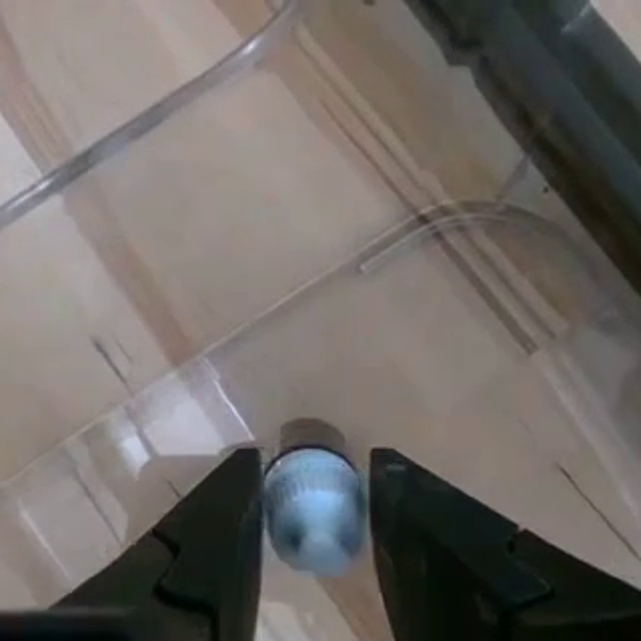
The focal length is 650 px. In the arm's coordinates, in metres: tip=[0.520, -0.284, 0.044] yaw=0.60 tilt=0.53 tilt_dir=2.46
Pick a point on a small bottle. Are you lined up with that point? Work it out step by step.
Small bottle: pixel (317, 503)
Spot straight below the gripper: (315, 472)
Offset right in the image ~ 0.002 m
Offset up in the image ~ -0.005 m
Image right, in the arm's axes = (cos(yaw), sin(yaw)) = (cos(0.60), sin(0.60)) = (0.825, 0.565)
Image up, in the arm's axes = (-sin(yaw), cos(yaw)) = (-0.565, 0.825)
Move = offset right * image right + offset up * image up = 0.002 * (0.825, 0.565) + (-0.005) * (-0.565, 0.825) = (0.004, -0.003) m
New position = tip + move = (0.520, -0.284) + (0.004, -0.003) = (0.524, -0.287) m
Distance to move = sqrt(0.004**2 + (-0.003)**2) = 0.005 m
Lined up (within 0.02 m)? 0.005 < 0.02, so yes
